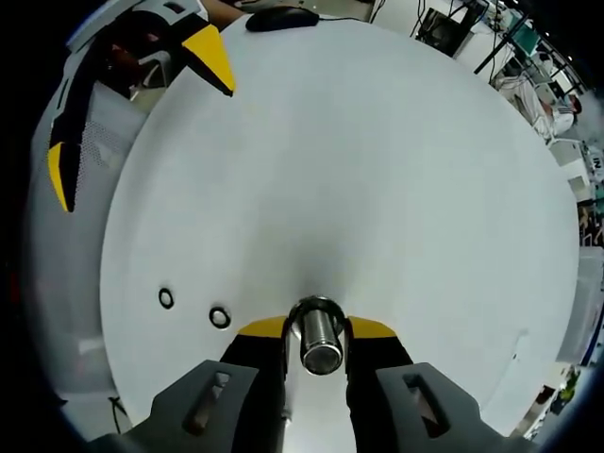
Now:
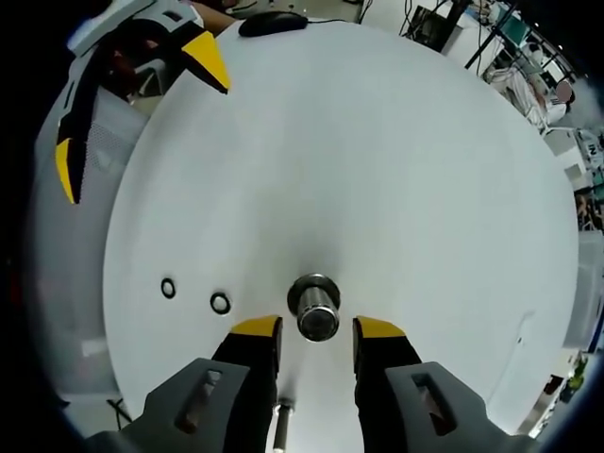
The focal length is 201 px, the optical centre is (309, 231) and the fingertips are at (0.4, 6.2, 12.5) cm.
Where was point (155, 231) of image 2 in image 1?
[152, 237]
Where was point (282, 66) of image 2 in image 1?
[291, 64]
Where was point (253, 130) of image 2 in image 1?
[257, 135]
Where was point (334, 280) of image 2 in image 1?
[337, 301]
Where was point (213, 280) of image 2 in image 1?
[212, 292]
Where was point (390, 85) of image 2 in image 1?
[401, 90]
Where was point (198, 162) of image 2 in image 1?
[198, 167]
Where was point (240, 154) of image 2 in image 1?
[242, 160]
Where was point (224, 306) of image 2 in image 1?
[223, 320]
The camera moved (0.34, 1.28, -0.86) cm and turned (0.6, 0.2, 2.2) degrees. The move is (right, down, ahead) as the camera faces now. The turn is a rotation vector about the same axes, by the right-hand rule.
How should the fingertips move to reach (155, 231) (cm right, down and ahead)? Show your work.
Same point in image 1: (152, 237)
Lens distortion: too large to triangulate
Depth ~ 14.8 cm
Right of the camera ~ -14.6 cm
Down from the camera ~ 0.1 cm
Offset = (right, down, depth) - fingertips = (-14.6, 0.1, 14.8) - (0.4, 6.2, 12.5) = (-15.0, -6.1, 2.3) cm
Would the fingertips close on that exact spot? no
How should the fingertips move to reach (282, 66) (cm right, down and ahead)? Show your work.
Same point in image 1: (291, 64)
Lens distortion: too large to triangulate
Depth ~ 17.5 cm
Right of the camera ~ -3.2 cm
Down from the camera ~ -19.3 cm
Offset = (right, down, depth) - fingertips = (-3.2, -19.3, 17.5) - (0.4, 6.2, 12.5) = (-3.6, -25.5, 5.0) cm
Would the fingertips close on that exact spot? no
